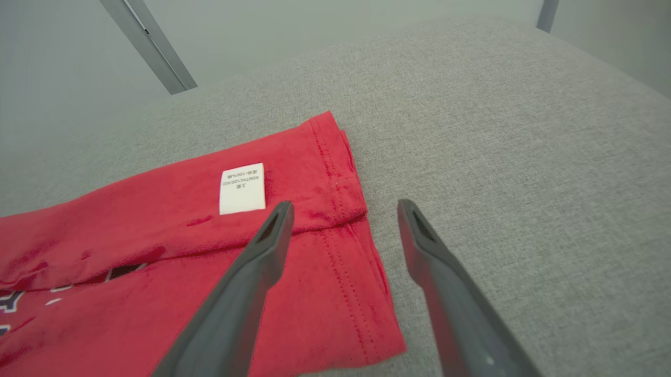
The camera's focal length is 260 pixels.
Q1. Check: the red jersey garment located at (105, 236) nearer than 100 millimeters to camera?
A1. No

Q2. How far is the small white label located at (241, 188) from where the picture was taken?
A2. 155 millimeters

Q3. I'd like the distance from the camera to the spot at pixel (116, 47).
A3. 551 millimeters

